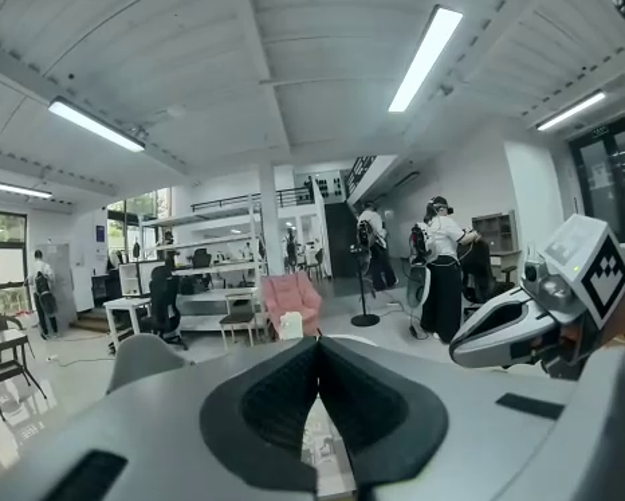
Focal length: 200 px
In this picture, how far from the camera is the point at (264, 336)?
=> 2.61 m.
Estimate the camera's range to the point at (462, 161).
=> 3.15 m.
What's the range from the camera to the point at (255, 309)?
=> 2.83 m.
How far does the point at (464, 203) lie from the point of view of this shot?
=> 3.32 m.
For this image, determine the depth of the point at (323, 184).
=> 4.67 m.
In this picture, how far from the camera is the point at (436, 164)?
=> 3.87 m.
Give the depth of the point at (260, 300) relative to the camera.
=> 2.69 m.
